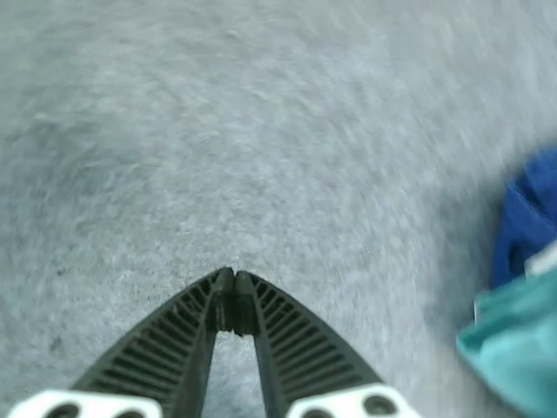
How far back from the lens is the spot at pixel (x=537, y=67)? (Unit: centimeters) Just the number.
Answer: 27
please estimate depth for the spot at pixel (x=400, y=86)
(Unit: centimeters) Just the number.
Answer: 27
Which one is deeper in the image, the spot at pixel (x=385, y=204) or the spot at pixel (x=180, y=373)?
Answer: spot at pixel (x=385, y=204)
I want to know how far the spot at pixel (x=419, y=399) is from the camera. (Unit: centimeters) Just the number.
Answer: 25
